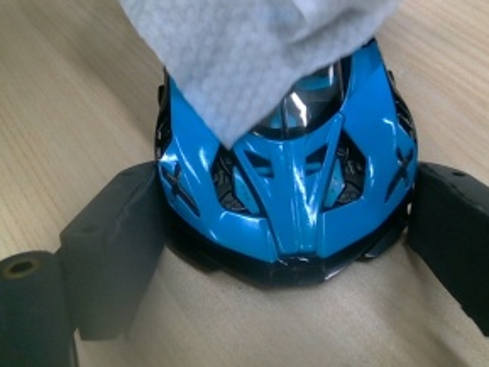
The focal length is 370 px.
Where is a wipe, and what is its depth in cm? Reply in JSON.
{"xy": [244, 24], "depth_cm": 9.5}
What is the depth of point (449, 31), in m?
0.15
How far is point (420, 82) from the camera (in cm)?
13.3
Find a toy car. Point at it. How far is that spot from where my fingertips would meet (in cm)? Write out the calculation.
Where the fingertips would meet: at (284, 185), depth ≈ 11.2 cm
Toy car: at (288, 202), depth ≈ 9.1 cm
Ahead = object depth − fingertip depth = 9.1 − 11.2 = -2.1 cm
Right of the fingertips ≈ -0.1 cm
Down from the fingertips ≈ 0.3 cm
Straight-line distance = √(ahead² + right² + down²) = √((-2.1)² + (-0.1)² + 0.3²) = 2.1 cm
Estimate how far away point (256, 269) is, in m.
0.09
